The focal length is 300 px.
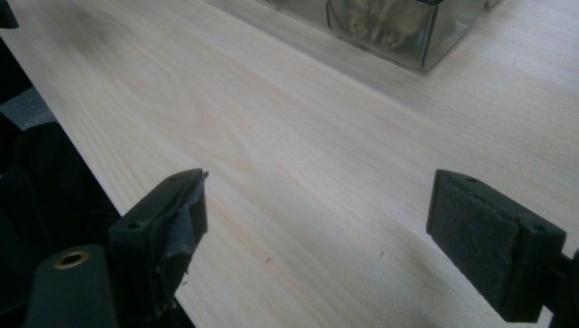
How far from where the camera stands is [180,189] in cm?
8.2

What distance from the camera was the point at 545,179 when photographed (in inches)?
4.75

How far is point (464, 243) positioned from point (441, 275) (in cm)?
3.7

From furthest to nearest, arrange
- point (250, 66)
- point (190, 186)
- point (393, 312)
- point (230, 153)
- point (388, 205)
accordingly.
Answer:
point (250, 66), point (230, 153), point (388, 205), point (393, 312), point (190, 186)

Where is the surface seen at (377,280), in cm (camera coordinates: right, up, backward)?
(3.4, -4.4, -11.3)

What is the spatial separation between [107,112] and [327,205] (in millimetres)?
160

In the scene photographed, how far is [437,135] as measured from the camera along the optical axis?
0.139 metres

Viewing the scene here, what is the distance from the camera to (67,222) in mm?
238

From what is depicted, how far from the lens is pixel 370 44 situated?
0.163 meters

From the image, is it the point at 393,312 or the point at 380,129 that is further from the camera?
the point at 380,129

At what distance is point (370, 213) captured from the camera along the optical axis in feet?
0.415

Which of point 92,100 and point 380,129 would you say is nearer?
point 380,129

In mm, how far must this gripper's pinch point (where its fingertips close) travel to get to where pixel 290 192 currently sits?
28

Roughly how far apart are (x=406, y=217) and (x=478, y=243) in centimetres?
4.9

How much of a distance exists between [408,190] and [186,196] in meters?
0.093

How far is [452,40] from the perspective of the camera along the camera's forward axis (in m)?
0.156

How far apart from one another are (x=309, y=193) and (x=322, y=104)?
0.053m

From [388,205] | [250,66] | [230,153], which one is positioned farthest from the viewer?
[250,66]

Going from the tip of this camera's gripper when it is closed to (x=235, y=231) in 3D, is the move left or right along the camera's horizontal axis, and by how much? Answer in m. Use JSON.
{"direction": "left", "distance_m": 0.033}

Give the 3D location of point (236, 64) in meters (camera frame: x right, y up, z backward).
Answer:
(-0.033, 0.065, -0.192)

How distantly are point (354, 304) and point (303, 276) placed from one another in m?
0.022

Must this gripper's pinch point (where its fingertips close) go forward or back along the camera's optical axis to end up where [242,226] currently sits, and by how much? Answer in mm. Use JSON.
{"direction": "forward", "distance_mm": 23}

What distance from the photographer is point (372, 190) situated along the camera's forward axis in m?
0.132

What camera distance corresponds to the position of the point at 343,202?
0.430 ft

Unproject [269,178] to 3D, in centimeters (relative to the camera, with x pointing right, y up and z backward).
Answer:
(-0.9, -0.7, -14.5)

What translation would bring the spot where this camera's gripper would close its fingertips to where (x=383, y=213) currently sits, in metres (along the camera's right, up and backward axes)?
(0.031, -0.013, -0.013)
